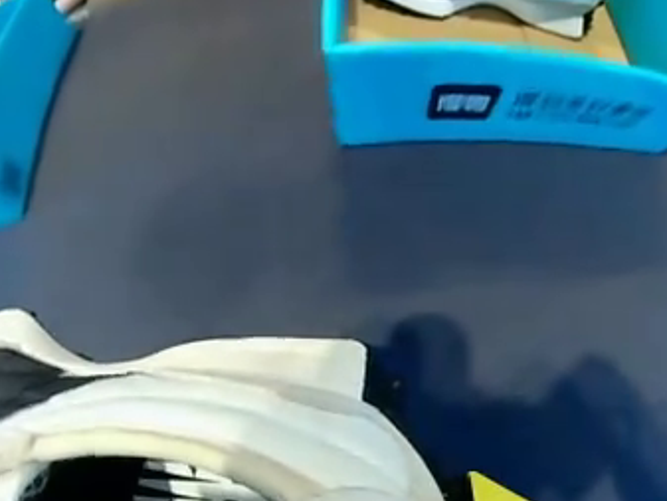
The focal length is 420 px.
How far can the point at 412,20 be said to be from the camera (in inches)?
16.73

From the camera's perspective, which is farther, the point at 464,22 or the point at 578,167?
the point at 464,22

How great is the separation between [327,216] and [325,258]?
0.126 feet

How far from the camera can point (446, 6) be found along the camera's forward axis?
0.406 metres

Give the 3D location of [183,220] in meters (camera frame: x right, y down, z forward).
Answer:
(-0.149, -0.033, 0.393)

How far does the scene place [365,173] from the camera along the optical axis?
0.387 m

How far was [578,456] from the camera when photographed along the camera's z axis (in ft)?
0.995

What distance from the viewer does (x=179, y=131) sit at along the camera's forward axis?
0.419 metres

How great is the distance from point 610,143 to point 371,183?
10.13 inches

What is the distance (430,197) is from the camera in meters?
0.375

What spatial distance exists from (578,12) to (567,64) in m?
0.219

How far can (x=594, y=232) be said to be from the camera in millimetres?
354

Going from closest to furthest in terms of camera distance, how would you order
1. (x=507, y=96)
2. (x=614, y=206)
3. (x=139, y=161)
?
1. (x=507, y=96)
2. (x=614, y=206)
3. (x=139, y=161)

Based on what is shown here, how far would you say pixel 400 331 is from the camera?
34.9 cm

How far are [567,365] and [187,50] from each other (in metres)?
0.545

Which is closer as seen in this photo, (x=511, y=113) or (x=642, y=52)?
(x=511, y=113)

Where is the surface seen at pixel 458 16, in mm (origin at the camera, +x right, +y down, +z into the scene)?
(126, -283, 425)

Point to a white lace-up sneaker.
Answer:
(175,490)
